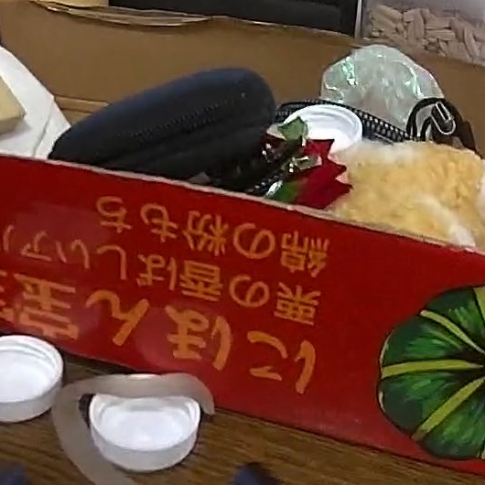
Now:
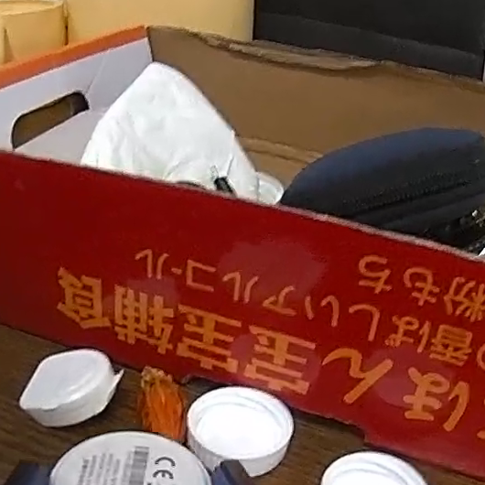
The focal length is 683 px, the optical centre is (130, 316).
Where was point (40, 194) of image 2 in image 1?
out of view
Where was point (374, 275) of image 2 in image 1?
[113, 215]
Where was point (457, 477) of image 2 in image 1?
[237, 417]
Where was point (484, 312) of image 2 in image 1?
[226, 245]
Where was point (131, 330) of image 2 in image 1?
out of view
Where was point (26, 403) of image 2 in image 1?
out of view
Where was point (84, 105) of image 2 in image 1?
out of view
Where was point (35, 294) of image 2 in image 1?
out of view
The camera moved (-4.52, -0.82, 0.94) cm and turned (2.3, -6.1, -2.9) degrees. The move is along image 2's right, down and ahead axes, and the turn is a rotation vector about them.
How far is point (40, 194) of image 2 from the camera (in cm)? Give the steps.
Match in image 1: out of view, so can't triangulate
Depth by eye ≈ 20.0 cm
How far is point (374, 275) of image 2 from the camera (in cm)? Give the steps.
Match in image 1: (113, 215)
Lens distortion: too large to triangulate
Depth by eye ≈ 16.1 cm
